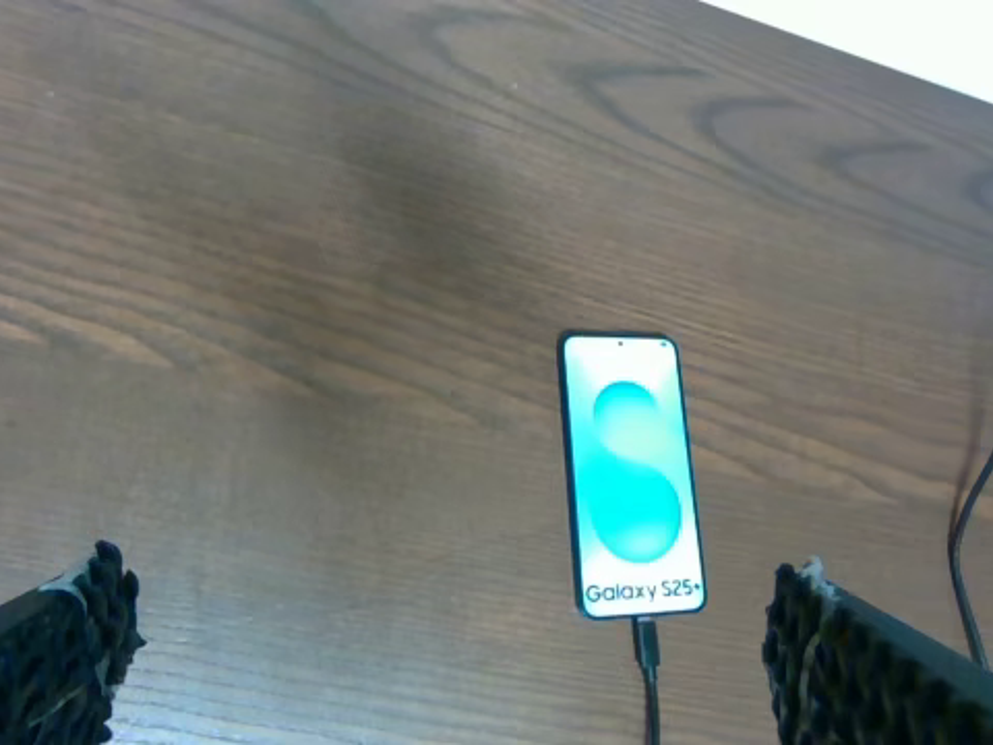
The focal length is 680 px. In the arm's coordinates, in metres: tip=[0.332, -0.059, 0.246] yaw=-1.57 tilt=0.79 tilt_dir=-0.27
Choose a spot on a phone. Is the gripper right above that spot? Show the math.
Phone: pixel (638, 551)
Where the gripper would land: (318, 587)
Gap right in the image: about 0.170 m
Gap up in the image: about 0.020 m
Image right, in the arm's axes = (cos(yaw), sin(yaw)) = (cos(-1.57), sin(-1.57)) = (0.001, -1.000)
Image up, in the arm's axes = (-sin(yaw), cos(yaw)) = (1.000, 0.001)
Move = gap right * image right + gap up * image up = 0.170 * (0.001, -1.000) + 0.020 * (1.000, 0.001) = (0.020, -0.170) m
Target = tip + move = (0.332, -0.059) + (0.020, -0.170) = (0.352, -0.229) m
Length of the move = sqrt(0.020^2 + (-0.170)^2) = 0.171 m
Lined up (within 0.02 m)? 0.171 >= 0.02, so no
